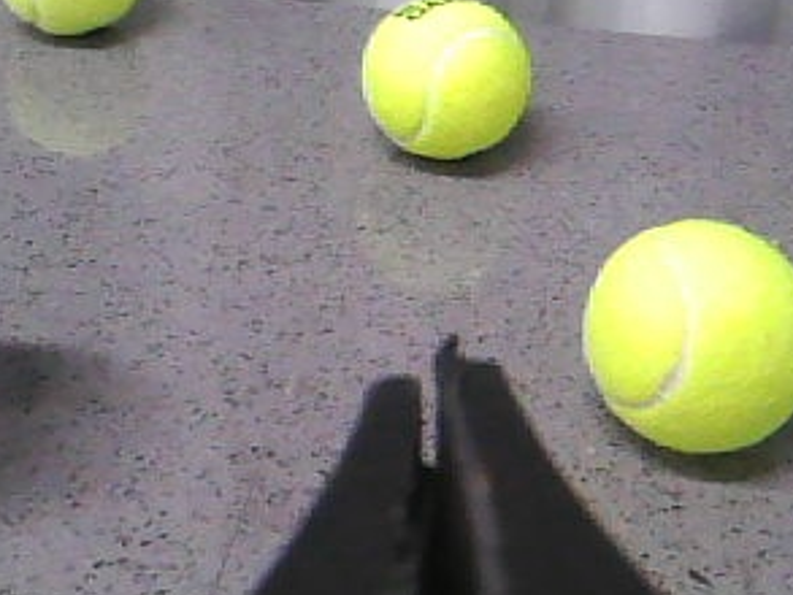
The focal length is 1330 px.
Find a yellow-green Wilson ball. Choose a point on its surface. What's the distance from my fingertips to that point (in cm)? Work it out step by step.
Where the fingertips would meet: at (448, 469), depth ≈ 11.7 cm
Yellow-green Wilson ball: at (702, 323), depth ≈ 36.4 cm
Forward = object depth − fingertip depth = 36.4 − 11.7 = 24.7 cm
Right of the fingertips ≈ 7.6 cm
Down from the fingertips ≈ 2.8 cm
Distance = √(forward² + right² + down²) = √(24.7² + 7.6² + 2.8²) = 26.0 cm
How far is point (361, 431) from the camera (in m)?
0.101
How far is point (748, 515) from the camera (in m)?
0.372
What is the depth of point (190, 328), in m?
0.436
